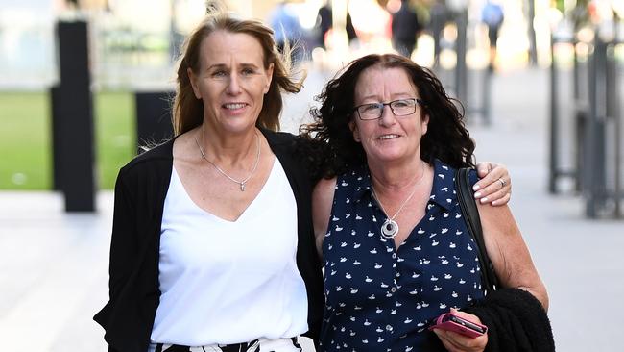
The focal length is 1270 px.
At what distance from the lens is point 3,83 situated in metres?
26.0

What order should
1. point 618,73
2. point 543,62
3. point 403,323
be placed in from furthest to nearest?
1. point 543,62
2. point 618,73
3. point 403,323

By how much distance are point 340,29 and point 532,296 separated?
33.1 m

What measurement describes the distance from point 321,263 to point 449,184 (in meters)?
0.44

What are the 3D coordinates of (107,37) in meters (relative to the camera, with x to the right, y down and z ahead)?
(-3.55, -2.40, 22.08)

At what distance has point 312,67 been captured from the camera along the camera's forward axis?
1245 inches

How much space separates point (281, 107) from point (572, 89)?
7410 mm

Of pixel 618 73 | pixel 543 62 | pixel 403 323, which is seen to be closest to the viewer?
pixel 403 323

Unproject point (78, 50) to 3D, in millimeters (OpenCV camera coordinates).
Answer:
(-1840, -986, 10023)

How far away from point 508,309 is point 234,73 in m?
0.99

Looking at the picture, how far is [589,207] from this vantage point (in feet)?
32.3

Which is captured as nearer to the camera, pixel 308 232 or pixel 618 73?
pixel 308 232

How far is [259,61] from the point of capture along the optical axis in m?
3.59

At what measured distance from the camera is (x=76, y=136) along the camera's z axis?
1005cm

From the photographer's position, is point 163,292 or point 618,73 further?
point 618,73

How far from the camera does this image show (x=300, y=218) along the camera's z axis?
11.9ft

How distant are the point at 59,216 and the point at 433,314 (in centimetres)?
707

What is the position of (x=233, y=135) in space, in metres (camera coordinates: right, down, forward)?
(-0.22, -0.12, 3.61)

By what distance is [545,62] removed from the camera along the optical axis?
98.3ft

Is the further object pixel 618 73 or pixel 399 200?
pixel 618 73

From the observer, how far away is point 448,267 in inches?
138

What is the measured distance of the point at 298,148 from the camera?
3.84 meters

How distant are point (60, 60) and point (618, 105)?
435 cm
